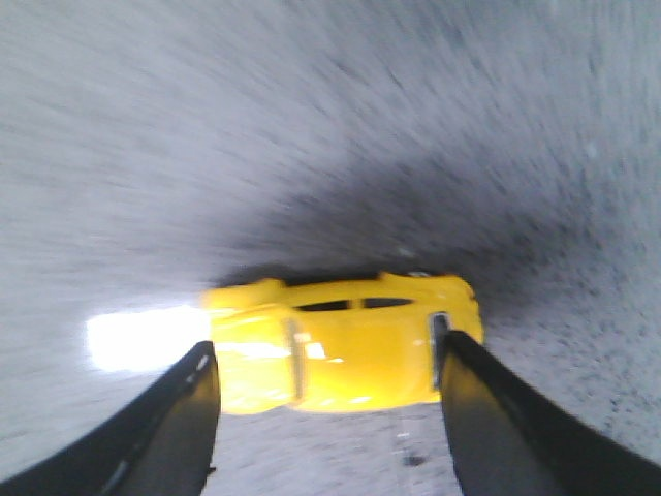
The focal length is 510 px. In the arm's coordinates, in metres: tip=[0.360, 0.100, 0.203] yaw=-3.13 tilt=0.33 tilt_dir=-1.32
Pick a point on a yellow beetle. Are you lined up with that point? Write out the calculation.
Yellow beetle: pixel (345, 345)
Going straight down, the gripper lands at: (351, 326)
Error right in the image ≈ -0.002 m
Error up in the image ≈ -0.006 m
Image right, in the arm's axes = (cos(yaw), sin(yaw)) = (cos(-3.13), sin(-3.13)) = (-1.000, -0.012)
Image up, in the arm's axes = (-sin(yaw), cos(yaw)) = (0.012, -1.000)
Move = error right * image right + error up * image up = -0.002 * (-1.000, -0.012) + (-0.006) * (0.012, -1.000) = (0.002, 0.006) m
Goal = tip + move = (0.360, 0.100) + (0.002, 0.006) = (0.362, 0.106) m
Length of the move = sqrt(0.002^2 + 0.006^2) = 0.006 m
Lined up (within 0.02 m)? 0.006 < 0.02, so yes
